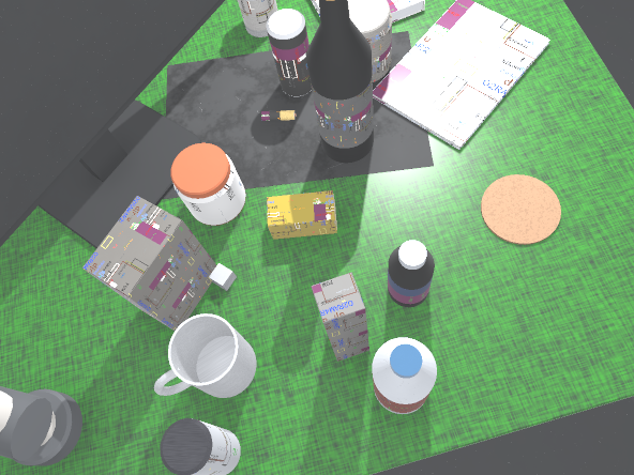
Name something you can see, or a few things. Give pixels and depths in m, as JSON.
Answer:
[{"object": "box", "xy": [153, 263], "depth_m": 0.616}, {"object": "jar", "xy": [208, 184], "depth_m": 0.720}, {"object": "battery", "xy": [278, 116], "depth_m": 0.850}]

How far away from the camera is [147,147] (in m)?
0.857

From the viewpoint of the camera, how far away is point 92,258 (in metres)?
0.621

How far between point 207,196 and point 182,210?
0.110 metres

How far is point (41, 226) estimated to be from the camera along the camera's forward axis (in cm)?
83.5

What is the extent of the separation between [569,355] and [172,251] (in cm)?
47.7

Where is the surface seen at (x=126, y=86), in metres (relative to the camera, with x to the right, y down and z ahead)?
(-0.256, -0.204, 0.765)

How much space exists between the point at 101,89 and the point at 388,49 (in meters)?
0.399

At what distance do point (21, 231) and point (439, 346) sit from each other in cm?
61.1

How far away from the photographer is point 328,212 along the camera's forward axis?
745 mm

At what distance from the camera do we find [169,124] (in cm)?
86.8

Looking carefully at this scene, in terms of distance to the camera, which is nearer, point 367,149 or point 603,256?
point 603,256

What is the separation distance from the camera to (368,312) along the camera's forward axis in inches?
28.98

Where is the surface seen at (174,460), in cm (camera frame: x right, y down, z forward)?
(-13.9, 21.7, 56.2)

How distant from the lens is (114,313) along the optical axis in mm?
771

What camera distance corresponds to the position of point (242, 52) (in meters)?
0.920
